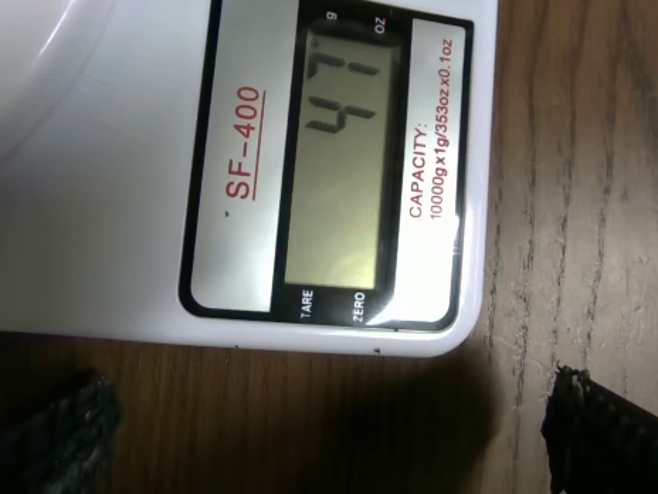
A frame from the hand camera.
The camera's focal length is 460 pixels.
How far left or right, up or down, and forward or back must the fingertips move to reach the white scale at (183, 154)? Use inches. Left: 1.1 inches / up: 1.9 inches / forward: 0.7 inches.
How far left or right, up or down, and forward or back must the fingertips move to reach the grey LCD display at (343, 115)? Use inches. Right: 0.1 inches / up: 2.1 inches / forward: 1.1 inches.
